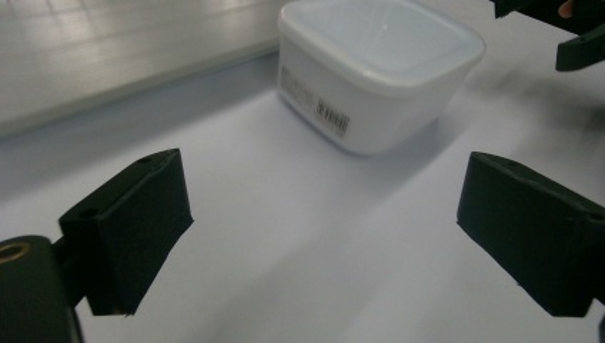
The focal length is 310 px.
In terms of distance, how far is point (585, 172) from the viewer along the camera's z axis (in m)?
0.244

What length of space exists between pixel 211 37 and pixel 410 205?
8.09 inches

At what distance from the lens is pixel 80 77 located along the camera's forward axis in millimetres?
203

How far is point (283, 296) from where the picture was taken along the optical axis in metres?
0.146

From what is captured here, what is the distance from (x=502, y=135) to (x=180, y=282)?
26.9 centimetres

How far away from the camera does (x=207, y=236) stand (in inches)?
6.32

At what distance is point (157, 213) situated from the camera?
0.081m

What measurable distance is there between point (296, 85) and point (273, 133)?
0.122ft

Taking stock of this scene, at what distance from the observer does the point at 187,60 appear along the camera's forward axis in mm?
232

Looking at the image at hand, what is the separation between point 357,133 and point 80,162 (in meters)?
0.167

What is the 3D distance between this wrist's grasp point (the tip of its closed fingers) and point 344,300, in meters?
0.071

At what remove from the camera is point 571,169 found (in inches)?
9.62

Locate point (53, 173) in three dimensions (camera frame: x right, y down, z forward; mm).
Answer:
(-139, 1, 171)

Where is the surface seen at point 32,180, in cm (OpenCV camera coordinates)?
(-14.6, 0.5, 16.6)

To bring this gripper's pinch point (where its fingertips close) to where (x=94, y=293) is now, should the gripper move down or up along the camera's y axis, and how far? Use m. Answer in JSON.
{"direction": "down", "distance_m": 0.024}

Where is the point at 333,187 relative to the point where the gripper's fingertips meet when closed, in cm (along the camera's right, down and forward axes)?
(0.9, 0.8, 8.3)

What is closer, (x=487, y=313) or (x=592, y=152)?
(x=487, y=313)

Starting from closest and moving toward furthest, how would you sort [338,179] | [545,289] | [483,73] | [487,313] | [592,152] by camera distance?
[545,289] < [487,313] < [338,179] < [592,152] < [483,73]

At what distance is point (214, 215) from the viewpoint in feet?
0.556

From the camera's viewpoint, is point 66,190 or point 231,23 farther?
point 231,23

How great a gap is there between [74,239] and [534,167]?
28.7 centimetres

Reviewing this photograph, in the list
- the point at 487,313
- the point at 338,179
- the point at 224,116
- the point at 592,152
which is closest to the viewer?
the point at 487,313

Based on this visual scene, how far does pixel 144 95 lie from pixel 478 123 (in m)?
0.270

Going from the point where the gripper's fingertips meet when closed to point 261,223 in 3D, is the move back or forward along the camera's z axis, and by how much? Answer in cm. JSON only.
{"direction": "forward", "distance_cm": 5.9}

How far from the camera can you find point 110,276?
2.57 inches

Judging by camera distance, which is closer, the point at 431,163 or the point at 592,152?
the point at 431,163

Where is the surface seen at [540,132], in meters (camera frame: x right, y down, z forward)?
(0.210, -0.035, 0.272)
